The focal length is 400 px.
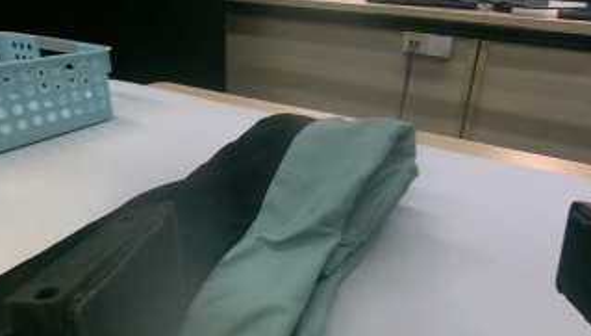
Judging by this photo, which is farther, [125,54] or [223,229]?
[125,54]

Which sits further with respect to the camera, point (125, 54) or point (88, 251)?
point (125, 54)

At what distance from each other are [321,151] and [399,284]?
0.325ft

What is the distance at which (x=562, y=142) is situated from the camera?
134.8 centimetres

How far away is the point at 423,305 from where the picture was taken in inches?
9.02

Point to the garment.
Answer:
(312, 218)

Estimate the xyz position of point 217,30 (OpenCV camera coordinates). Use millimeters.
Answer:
(-261, -467, 1430)

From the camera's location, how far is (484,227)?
302mm

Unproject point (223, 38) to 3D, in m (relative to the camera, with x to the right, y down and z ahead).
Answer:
(-0.248, -0.452, 1.462)

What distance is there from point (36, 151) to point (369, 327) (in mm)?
378

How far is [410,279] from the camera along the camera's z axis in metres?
0.249

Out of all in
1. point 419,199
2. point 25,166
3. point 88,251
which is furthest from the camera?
point 25,166

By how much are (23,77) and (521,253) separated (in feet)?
1.544

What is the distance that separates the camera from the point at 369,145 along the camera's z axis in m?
0.259

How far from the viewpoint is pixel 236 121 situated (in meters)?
0.516

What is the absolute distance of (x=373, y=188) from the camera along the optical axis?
260mm

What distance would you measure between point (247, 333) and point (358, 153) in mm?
131

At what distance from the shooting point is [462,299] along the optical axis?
233mm
